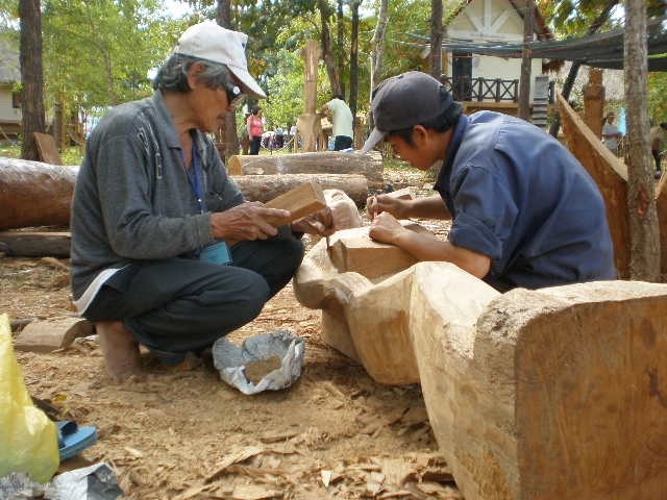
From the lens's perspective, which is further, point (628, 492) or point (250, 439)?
point (250, 439)

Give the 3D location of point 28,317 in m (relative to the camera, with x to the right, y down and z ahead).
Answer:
(-1.80, 0.40, 3.83)

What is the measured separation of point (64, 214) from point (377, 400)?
170 inches

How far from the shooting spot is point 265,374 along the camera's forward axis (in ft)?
8.25

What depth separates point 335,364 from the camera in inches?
115

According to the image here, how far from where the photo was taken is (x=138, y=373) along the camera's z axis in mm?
2688

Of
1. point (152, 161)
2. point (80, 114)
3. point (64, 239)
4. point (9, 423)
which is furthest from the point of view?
point (80, 114)

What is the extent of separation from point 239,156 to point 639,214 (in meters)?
5.73

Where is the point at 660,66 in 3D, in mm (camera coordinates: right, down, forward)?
(6106, -3438, 12164)

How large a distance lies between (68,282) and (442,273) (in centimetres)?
360

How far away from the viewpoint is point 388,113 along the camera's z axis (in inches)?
92.0

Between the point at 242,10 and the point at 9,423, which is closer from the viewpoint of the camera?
the point at 9,423

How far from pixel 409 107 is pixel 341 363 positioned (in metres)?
1.21

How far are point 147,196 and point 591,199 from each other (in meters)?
1.62

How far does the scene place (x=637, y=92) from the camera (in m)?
4.31

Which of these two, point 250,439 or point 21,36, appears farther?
point 21,36

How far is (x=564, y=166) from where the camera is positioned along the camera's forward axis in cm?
222

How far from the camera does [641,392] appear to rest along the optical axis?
4.36 ft

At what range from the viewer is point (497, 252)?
6.88 feet

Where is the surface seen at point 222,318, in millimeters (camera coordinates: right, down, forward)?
(-443, 273, 2600)

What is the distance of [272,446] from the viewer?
2000mm

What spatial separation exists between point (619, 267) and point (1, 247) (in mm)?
4829

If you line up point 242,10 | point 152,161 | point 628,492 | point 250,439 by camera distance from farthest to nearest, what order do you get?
point 242,10 > point 152,161 > point 250,439 > point 628,492
